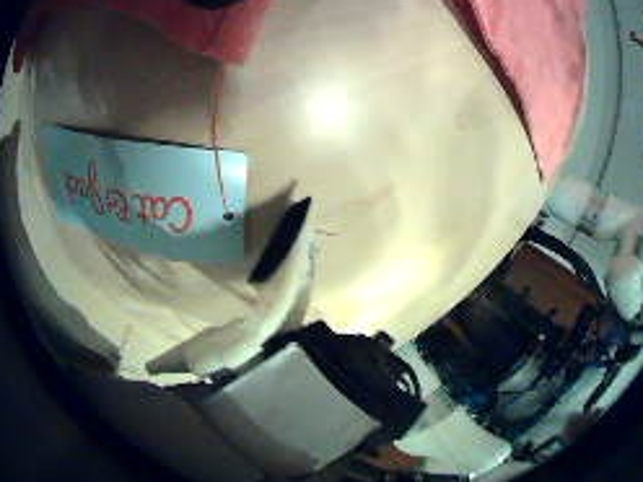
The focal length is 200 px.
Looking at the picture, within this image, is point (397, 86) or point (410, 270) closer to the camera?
point (397, 86)

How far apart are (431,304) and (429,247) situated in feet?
0.326

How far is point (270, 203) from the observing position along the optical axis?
0.060 m

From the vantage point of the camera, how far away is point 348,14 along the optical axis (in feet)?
0.086

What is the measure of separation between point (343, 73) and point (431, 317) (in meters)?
0.245

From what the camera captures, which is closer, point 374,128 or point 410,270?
point 374,128

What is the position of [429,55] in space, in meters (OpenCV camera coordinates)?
(0.035, -0.057, 0.037)

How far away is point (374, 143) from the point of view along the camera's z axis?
55mm

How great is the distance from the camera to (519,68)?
43 mm

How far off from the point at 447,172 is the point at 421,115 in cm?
3.3

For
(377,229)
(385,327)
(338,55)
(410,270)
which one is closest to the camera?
(338,55)

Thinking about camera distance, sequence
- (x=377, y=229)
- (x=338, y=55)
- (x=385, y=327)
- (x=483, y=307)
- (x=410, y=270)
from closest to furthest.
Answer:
(x=338, y=55), (x=377, y=229), (x=410, y=270), (x=385, y=327), (x=483, y=307)

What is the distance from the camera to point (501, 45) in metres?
0.033

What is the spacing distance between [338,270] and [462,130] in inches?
3.25

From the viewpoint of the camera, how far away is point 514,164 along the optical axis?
0.303ft

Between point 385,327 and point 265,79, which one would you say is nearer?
point 265,79

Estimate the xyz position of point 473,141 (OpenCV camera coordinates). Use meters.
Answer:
(0.071, -0.040, 0.066)

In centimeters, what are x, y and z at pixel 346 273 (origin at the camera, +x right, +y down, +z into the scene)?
(1.1, 1.5, 9.3)

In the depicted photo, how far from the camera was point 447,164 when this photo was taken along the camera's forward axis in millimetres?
70

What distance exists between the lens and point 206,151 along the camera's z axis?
0.043 metres

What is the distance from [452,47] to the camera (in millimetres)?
35

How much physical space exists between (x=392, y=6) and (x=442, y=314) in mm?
287

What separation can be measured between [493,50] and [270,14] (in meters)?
0.097
